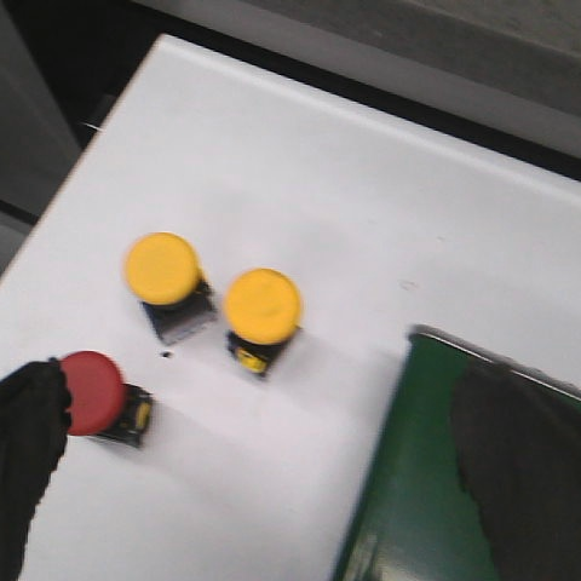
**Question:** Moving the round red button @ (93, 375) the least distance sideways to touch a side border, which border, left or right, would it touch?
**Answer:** left

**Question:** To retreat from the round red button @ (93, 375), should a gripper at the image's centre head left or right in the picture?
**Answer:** right

